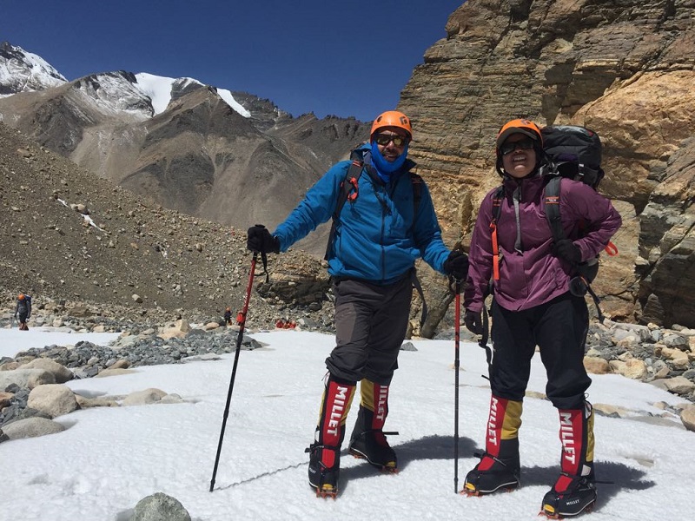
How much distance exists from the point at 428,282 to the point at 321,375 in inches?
653

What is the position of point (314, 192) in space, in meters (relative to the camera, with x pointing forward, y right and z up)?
(3.50, -0.23, 0.47)

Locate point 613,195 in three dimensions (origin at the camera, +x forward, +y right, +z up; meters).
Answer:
(17.44, 9.24, 2.25)

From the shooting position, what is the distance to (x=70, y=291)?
72.6 feet

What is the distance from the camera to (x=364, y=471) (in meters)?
3.28

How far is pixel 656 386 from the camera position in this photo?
26.2 ft

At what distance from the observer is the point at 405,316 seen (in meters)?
3.49

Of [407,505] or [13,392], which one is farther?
[13,392]

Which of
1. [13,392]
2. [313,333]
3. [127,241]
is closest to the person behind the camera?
[13,392]

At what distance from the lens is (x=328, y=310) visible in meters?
28.9

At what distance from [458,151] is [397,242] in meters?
21.4

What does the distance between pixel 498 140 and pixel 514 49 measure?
23.0m

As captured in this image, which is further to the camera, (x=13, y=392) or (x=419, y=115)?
(x=419, y=115)

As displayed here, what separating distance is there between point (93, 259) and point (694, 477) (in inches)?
1033

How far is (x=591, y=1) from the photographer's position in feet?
65.6

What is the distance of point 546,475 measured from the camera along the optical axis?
3.36 meters

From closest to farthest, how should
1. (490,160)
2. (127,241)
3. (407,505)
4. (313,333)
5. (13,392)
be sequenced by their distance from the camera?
1. (407,505)
2. (13,392)
3. (313,333)
4. (490,160)
5. (127,241)

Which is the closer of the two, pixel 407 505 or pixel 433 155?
pixel 407 505

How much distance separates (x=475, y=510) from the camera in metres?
2.80

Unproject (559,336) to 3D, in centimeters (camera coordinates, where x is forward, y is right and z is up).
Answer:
(292, 123, -44)

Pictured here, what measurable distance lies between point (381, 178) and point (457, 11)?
82.6ft

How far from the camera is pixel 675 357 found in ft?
32.8

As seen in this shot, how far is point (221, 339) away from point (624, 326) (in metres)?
11.0
